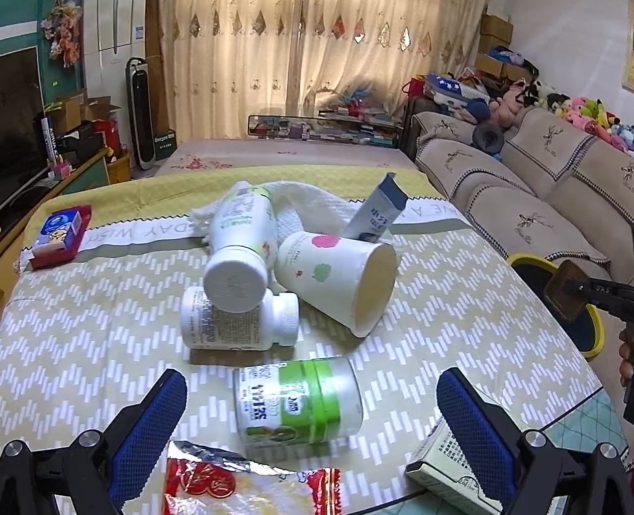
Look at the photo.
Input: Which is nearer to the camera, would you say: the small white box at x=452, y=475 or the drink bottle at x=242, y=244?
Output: The small white box.
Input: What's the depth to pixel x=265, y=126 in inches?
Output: Estimated at 93.9 in.
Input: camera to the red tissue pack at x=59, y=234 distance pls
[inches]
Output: About 10.6 in.
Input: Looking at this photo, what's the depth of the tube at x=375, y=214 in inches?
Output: Approximately 8.8 in.
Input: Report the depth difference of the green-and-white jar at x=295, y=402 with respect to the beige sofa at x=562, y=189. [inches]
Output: -45.9 in, approximately.
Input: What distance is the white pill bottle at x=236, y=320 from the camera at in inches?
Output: It's 7.7 in away.
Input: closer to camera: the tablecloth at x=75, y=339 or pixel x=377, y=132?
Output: Should be the tablecloth at x=75, y=339.
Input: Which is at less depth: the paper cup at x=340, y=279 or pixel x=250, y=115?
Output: That's the paper cup at x=340, y=279.
